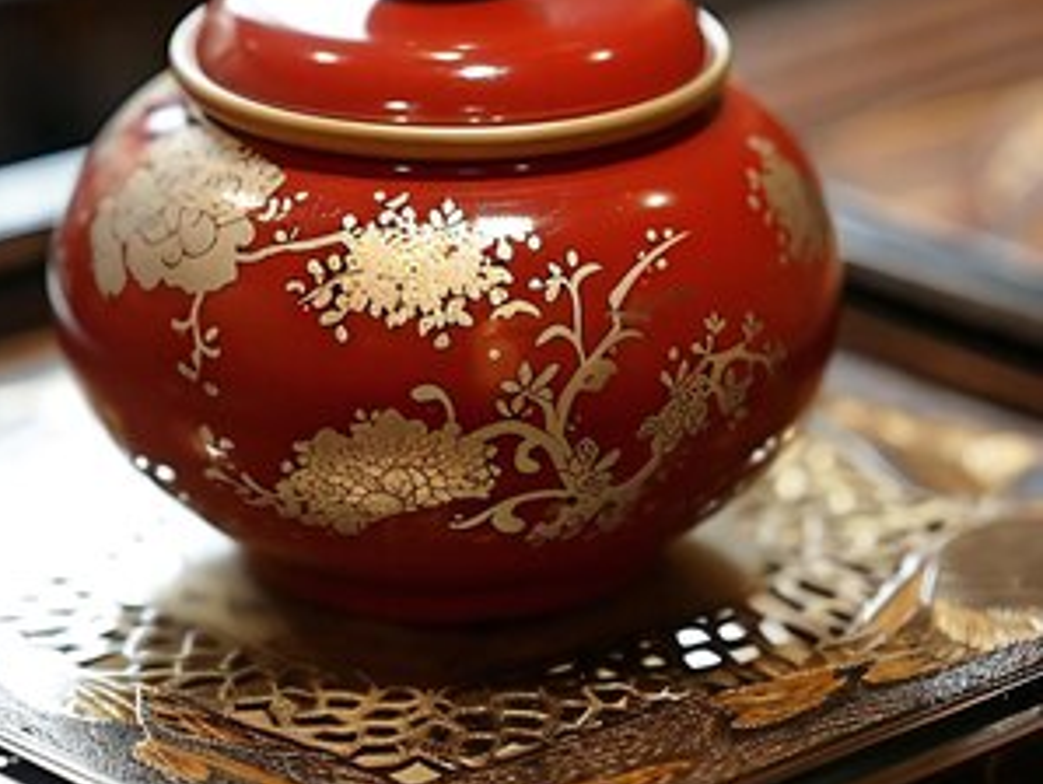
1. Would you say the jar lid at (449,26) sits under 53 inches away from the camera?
Yes
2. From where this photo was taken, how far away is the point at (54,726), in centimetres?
86.8
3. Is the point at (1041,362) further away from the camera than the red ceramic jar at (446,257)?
Yes
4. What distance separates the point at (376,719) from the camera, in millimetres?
880
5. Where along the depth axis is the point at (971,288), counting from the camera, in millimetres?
1027
